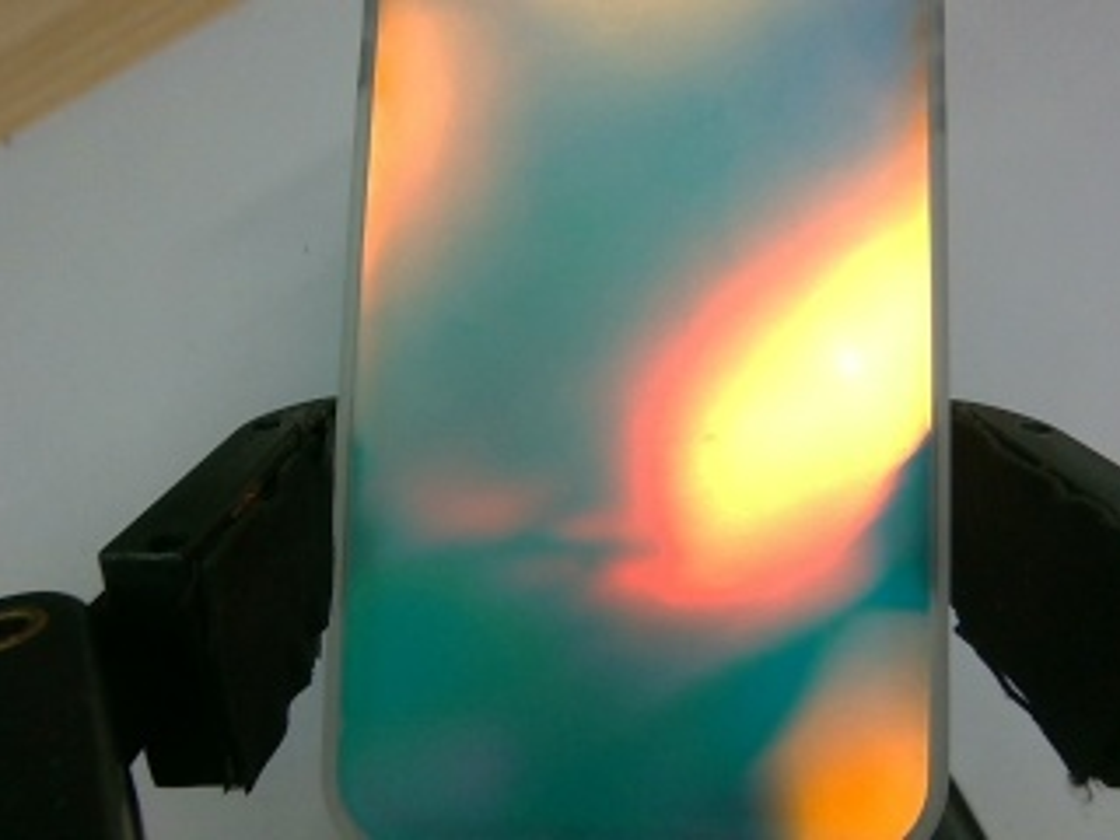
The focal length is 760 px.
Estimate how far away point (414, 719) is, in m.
0.078
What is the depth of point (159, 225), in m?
0.204
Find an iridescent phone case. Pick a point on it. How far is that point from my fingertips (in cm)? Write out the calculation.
Where the fingertips would meet: at (632, 471), depth ≈ 11.4 cm
Iridescent phone case: at (635, 645), depth ≈ 7.7 cm
Ahead = object depth - fingertip depth = 7.7 - 11.4 = -3.7 cm
Right of the fingertips ≈ -0.3 cm
Down from the fingertips ≈ 1.5 cm
Distance = √(ahead² + right² + down²) = √((-3.7)² + (-0.3)² + 1.5²) = 4.0 cm
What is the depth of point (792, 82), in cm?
8.1
